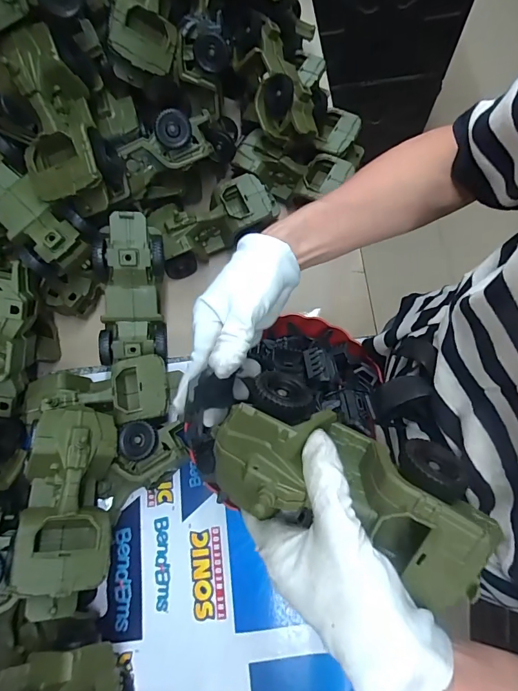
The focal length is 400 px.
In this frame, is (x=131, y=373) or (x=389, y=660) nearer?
(x=389, y=660)

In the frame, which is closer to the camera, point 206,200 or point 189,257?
point 189,257

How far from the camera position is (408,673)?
0.207m

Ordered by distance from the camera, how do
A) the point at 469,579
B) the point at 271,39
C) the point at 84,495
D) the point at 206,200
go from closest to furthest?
the point at 469,579, the point at 84,495, the point at 271,39, the point at 206,200

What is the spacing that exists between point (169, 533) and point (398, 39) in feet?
3.920

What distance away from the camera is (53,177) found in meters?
0.436

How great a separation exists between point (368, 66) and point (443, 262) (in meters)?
0.762

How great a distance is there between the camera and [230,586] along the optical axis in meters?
0.484

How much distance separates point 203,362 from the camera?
0.305m

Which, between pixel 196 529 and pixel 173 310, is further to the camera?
pixel 173 310

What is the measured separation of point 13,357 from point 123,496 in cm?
20.0

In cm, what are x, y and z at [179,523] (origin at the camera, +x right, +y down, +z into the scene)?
(-9.8, 21.9, 50.5)

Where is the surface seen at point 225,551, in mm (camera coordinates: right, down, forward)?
(-40, 250, 497)

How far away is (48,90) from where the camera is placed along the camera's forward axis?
1.399ft

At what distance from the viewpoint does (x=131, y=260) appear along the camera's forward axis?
0.479 metres

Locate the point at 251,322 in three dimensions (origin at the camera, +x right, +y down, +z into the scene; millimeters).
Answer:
(-6, -18, 302)

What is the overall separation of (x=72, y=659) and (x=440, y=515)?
345 millimetres

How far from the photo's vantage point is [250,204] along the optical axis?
54.5 centimetres

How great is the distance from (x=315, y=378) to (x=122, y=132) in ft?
1.344

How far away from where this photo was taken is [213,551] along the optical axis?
0.494m

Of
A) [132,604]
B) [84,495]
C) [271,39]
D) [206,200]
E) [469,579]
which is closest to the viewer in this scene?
[469,579]

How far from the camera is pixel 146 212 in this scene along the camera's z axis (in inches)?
22.69

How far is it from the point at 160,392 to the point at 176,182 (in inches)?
11.70
